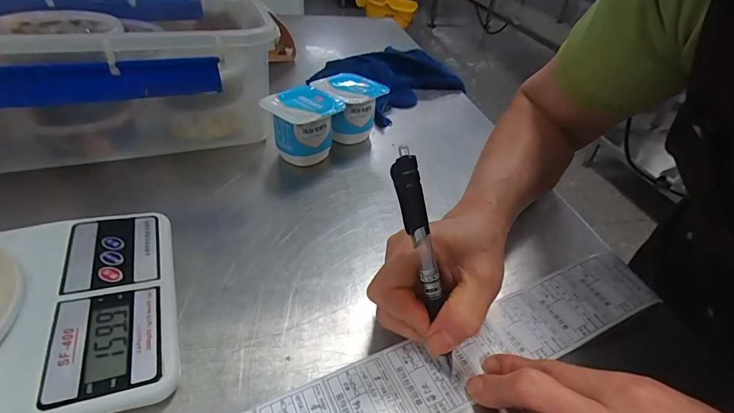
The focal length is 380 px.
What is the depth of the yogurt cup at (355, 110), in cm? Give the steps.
Edge pixels: (311, 86), (386, 86)
Physical size parallel to the image plane ≈ 8.8 cm
Size in pixels = 386 − 311 = 75 px
Distance from the camera = focal length × physical size / size in pixels = 380 × 8.8 / 75 = 44.6 cm
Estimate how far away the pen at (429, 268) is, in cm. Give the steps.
Edge pixels: (399, 145), (446, 372)
Physical size parallel to the image plane ≈ 13.3 cm
Size in pixels = √((446 − 399)² + (372 − 145)²) = 232 px
Distance from the camera = focal length × physical size / size in pixels = 380 × 13.3 / 232 = 21.8 cm
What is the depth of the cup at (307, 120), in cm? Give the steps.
Edge pixels: (258, 103), (345, 104)
Physical size parallel to the image plane ≈ 9.3 cm
Size in pixels = √((345 − 258)² + (104 − 103)²) = 87 px
Distance from the camera = focal length × physical size / size in pixels = 380 × 9.3 / 87 = 40.6 cm
